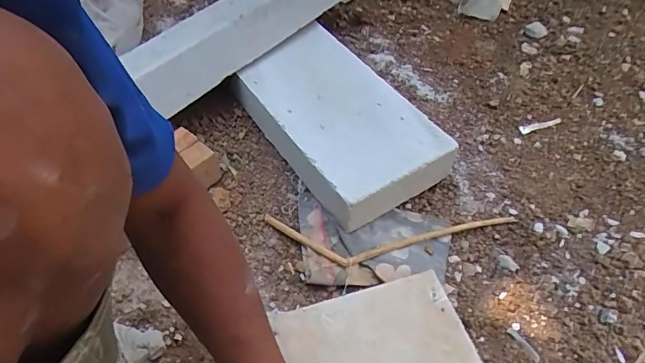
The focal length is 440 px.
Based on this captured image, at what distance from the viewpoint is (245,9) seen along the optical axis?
71.6 centimetres

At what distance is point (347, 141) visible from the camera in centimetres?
62.3

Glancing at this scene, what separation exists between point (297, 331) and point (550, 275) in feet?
1.167

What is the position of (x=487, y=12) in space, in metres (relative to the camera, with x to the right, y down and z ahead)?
(0.378, -0.387, 1.003)

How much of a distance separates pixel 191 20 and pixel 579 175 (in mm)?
680

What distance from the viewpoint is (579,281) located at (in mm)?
591

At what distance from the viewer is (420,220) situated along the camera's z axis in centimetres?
63.7

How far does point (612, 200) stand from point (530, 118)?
0.625ft

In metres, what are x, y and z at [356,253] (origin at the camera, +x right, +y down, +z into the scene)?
(0.047, 0.099, 0.599)

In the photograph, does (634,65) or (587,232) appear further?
(634,65)

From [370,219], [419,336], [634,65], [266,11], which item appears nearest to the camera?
[419,336]

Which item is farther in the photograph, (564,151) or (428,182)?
(564,151)

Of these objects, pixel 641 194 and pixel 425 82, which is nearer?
pixel 641 194

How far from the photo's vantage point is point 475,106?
0.802m

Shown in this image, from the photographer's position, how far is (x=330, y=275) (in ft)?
1.885

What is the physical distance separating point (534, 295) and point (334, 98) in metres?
0.396

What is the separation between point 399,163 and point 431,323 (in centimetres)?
20.7

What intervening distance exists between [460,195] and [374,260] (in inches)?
7.40

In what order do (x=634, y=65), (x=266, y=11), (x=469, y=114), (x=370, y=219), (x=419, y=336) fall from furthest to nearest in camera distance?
(x=634, y=65) → (x=469, y=114) → (x=266, y=11) → (x=370, y=219) → (x=419, y=336)

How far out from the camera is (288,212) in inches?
25.65

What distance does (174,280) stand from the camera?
372mm

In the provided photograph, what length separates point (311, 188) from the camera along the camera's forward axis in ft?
2.175

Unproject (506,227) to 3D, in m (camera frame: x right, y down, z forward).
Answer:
(0.270, 0.067, 0.640)
